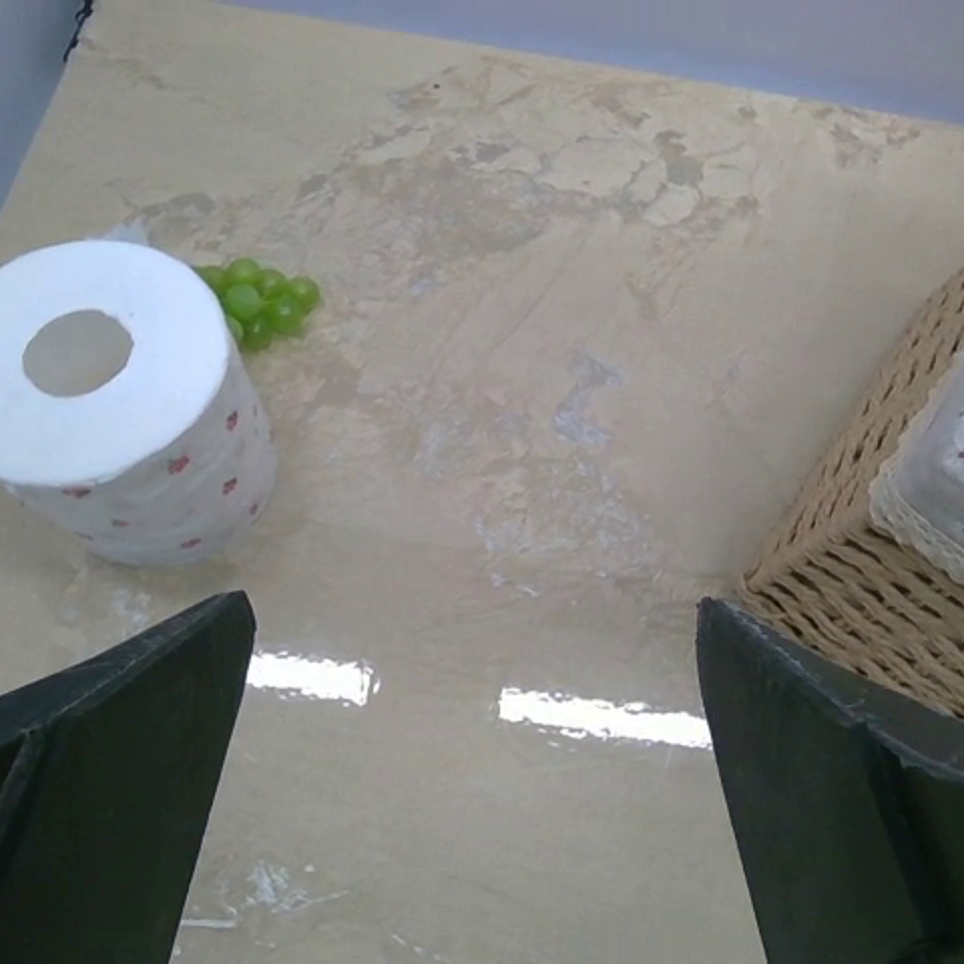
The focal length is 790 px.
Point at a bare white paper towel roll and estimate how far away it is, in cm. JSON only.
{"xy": [151, 462], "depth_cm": 28.8}
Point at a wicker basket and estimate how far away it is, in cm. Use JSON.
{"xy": [830, 581], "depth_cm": 33.4}
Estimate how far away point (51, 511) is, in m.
0.306
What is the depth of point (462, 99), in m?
0.514
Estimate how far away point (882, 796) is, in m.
0.076
